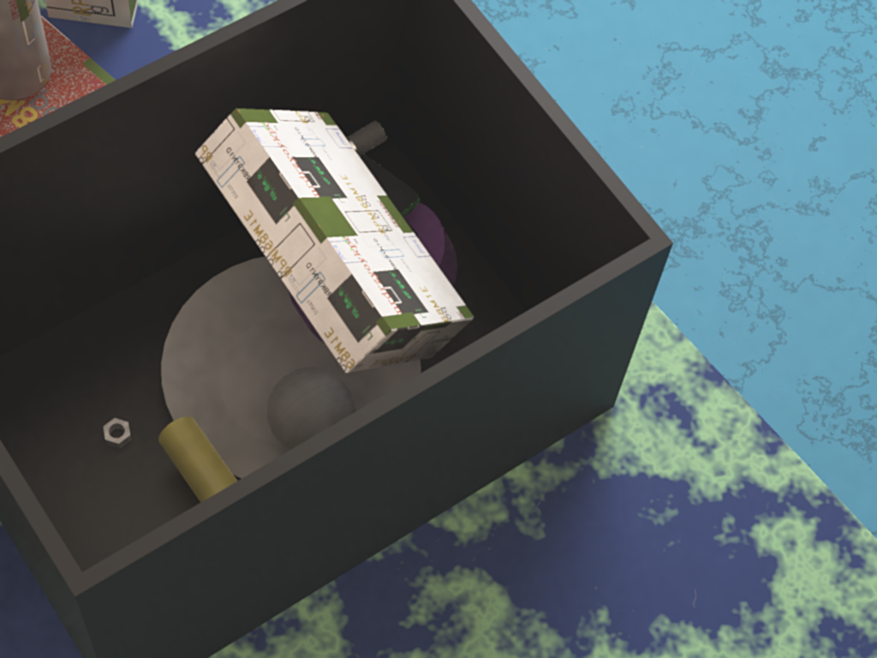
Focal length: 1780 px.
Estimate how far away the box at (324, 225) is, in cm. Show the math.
Physical span ≈ 17.8 cm
Edge pixels: (241, 109), (420, 359)
Apparent span = √((420 − 241)² + (359 − 109)²) = 307 px
Distance from the camera = focal length × physical span / apparent span = 1780 × 17.8 / 307 = 103.2 cm
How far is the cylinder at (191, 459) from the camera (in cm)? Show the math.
Physical span ≈ 2.6 cm
Edge pixels: (178, 469), (212, 445)
Apparent span = √((212 − 178)² + (469 − 445)²) = 42 px
Distance from the camera = focal length × physical span / apparent span = 1780 × 2.6 / 42 = 110.2 cm
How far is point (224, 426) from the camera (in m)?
1.16
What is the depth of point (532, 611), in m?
1.12
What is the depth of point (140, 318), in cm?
119.8
